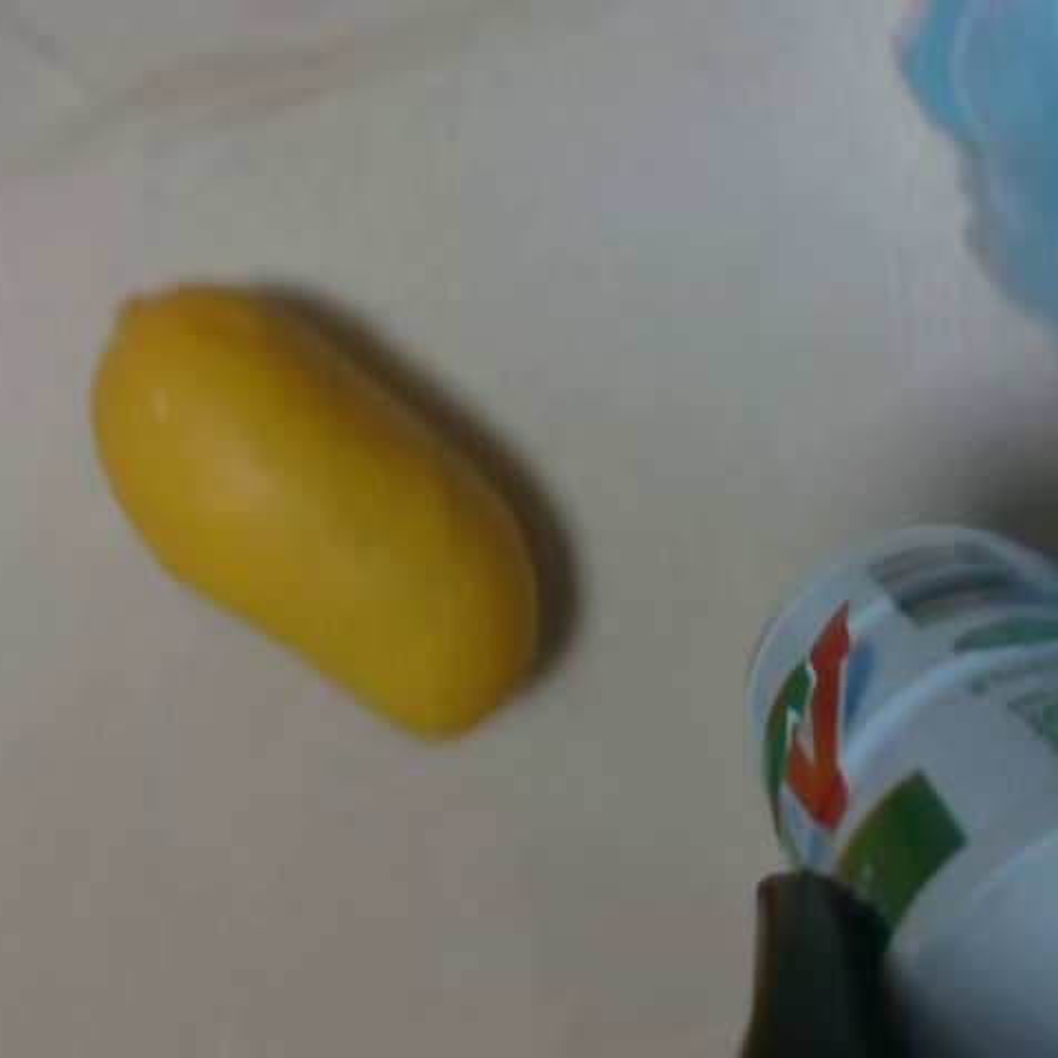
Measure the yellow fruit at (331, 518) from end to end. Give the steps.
Actual size ~ 11.3 cm
Opposite edges: (107, 350), (527, 665)
Apparent size = sqrt((527 - 107)**2 + (665 - 350)**2) = 525 px
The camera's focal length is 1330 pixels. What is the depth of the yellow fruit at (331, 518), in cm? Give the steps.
Distance = focal length * actual size / apparent size = 1330 * 11.3 / 525 = 28.6 cm
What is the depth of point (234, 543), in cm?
27.9
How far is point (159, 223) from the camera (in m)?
0.317
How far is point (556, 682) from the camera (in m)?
0.343
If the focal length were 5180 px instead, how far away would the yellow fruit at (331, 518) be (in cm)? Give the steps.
Distance = focal length * actual size / apparent size = 5180 * 11.3 / 525 = 111.5 cm
